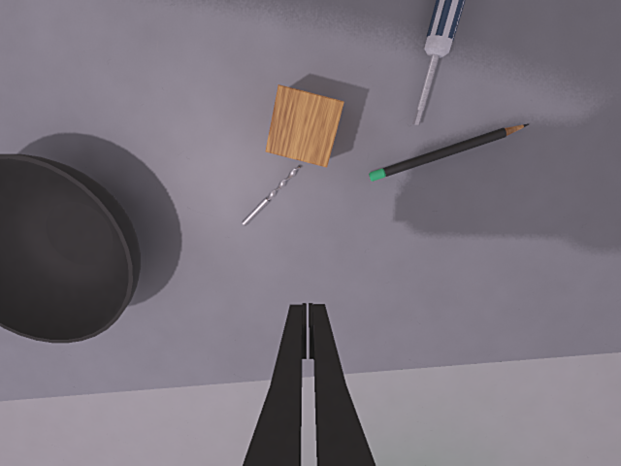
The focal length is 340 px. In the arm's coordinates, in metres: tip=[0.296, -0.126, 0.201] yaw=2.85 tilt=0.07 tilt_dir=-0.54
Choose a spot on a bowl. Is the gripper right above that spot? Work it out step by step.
Bowl: at (62, 251)
Spot straight below the gripper: (318, 225)
Gap right in the picture ≈ -0.220 m
Gap up in the picture ≈ -0.026 m
Picture right, in the arm's axes = (cos(yaw), sin(yaw)) = (cos(2.85), sin(2.85)) = (-0.958, 0.287)
Picture up, in the arm's axes = (-sin(yaw), cos(yaw)) = (-0.287, -0.958)
Move = gap right * picture right + gap up * picture up = -0.220 * (-0.958, 0.287) + (-0.026) * (-0.287, -0.958) = (0.218, -0.038) m
Target = tip + move = (0.296, -0.126) + (0.218, -0.038) = (0.514, -0.164) m
Distance to move = sqrt(0.218^2 + (-0.038)^2) = 0.221 m
Lined up (within 0.02 m)? 0.221 >= 0.02, so no
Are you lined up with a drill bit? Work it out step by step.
Drill bit: at (269, 197)
Spot straight below the gripper: (318, 225)
Gap right in the picture ≈ -0.039 m
Gap up in the picture ≈ 0.024 m
Picture right, in the arm's axes = (cos(yaw), sin(yaw)) = (cos(2.85), sin(2.85)) = (-0.958, 0.287)
Picture up, in the arm's axes = (-sin(yaw), cos(yaw)) = (-0.287, -0.958)
Move = gap right * picture right + gap up * picture up = -0.039 * (-0.958, 0.287) + 0.024 * (-0.287, -0.958) = (0.030, -0.034) m
Target = tip + move = (0.296, -0.126) + (0.030, -0.034) = (0.326, -0.160) m
Distance to move = sqrt(0.030^2 + (-0.034)^2) = 0.045 m
Lined up (within 0.02 m)? 0.045 >= 0.02, so no
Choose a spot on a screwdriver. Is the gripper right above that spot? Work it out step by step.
Screwdriver: at (439, 44)
Spot straight below the gripper: (318, 225)
Gap right in the picture ≈ 0.076 m
Gap up in the picture ≈ 0.128 m
Picture right, in the arm's axes = (cos(yaw), sin(yaw)) = (cos(2.85), sin(2.85)) = (-0.958, 0.287)
Picture up, in the arm's axes = (-sin(yaw), cos(yaw)) = (-0.287, -0.958)
Move = gap right * picture right + gap up * picture up = 0.076 * (-0.958, 0.287) + 0.128 * (-0.287, -0.958) = (-0.110, -0.101) m
Target = tip + move = (0.296, -0.126) + (-0.110, -0.101) = (0.186, -0.227) m
Distance to move = sqrt((-0.110)^2 + (-0.101)^2) = 0.149 m
Lined up (within 0.02 m)? 0.149 >= 0.02, so no
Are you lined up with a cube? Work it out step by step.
Cube: at (304, 125)
Spot straight below the gripper: (318, 225)
Gap right in the picture ≈ -0.007 m
Gap up in the picture ≈ 0.079 m
Picture right, in the arm's axes = (cos(yaw), sin(yaw)) = (cos(2.85), sin(2.85)) = (-0.958, 0.287)
Picture up, in the arm's axes = (-sin(yaw), cos(yaw)) = (-0.287, -0.958)
Move = gap right * picture right + gap up * picture up = -0.007 * (-0.958, 0.287) + 0.079 * (-0.287, -0.958) = (-0.016, -0.078) m
Target = tip + move = (0.296, -0.126) + (-0.016, -0.078) = (0.280, -0.204) m
Distance to move = sqrt((-0.016)^2 + (-0.078)^2) = 0.080 m
Lined up (within 0.02 m)? 0.080 >= 0.02, so no
